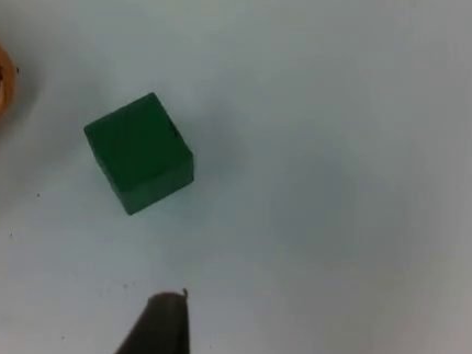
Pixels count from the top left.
(1) Which edge of the photo, left or right, is the green cube at [144, 156] farther from?
Solution: right
(2) Which side should I shove the green cube at [144, 156] from, left or right, so it slides out of the frame across the more distant side edge?
Solution: left
